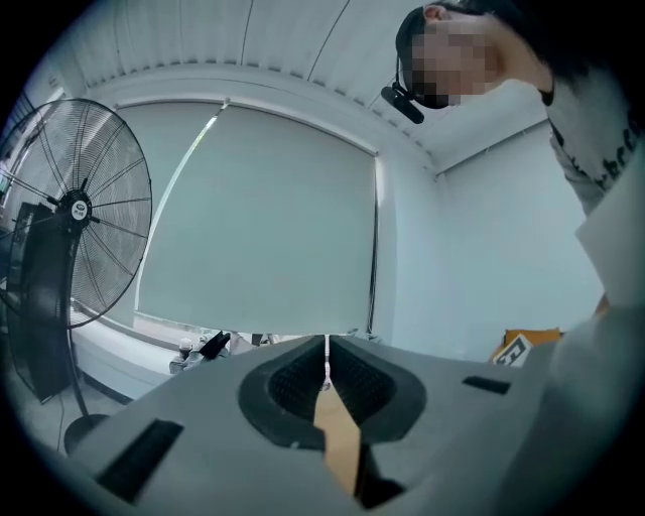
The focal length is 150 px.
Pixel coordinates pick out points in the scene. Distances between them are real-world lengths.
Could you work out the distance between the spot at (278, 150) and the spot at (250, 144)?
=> 9.8 inches or so.
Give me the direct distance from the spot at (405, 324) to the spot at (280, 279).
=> Around 41.4 inches.
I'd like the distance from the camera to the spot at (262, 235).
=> Looks like 39.0 inches.
